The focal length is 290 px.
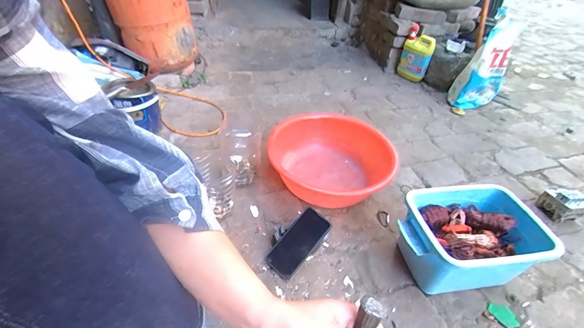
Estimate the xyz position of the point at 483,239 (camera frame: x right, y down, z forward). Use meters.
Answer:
(0.387, 0.152, 0.600)

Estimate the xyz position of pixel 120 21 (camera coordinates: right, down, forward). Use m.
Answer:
(-0.724, -0.603, 1.226)

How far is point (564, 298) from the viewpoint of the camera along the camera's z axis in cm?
64.5

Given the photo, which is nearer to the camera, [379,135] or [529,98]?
[379,135]

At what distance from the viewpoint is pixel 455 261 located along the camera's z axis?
20.90 inches

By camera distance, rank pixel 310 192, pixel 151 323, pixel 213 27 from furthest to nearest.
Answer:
pixel 213 27, pixel 310 192, pixel 151 323

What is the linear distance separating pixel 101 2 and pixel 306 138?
106.0 centimetres

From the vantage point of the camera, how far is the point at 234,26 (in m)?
1.682

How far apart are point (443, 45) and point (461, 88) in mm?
236

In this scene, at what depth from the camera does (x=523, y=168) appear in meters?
0.989

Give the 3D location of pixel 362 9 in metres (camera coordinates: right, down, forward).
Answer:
(0.436, -0.956, 1.821)

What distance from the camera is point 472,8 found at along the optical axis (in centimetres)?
156.0

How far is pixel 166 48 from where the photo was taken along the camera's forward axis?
49.73 inches

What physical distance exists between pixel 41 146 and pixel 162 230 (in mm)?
134

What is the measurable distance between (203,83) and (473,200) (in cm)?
117.0

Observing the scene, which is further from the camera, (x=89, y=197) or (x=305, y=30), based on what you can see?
(x=305, y=30)

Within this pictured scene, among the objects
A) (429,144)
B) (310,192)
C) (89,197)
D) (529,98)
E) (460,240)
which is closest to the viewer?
(89,197)

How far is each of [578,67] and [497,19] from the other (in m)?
0.935

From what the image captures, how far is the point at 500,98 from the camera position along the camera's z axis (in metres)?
1.360

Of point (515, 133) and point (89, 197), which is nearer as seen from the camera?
point (89, 197)

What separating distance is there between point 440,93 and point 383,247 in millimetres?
979

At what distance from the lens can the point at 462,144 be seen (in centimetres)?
109.0

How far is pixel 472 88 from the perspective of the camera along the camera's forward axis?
4.144 feet
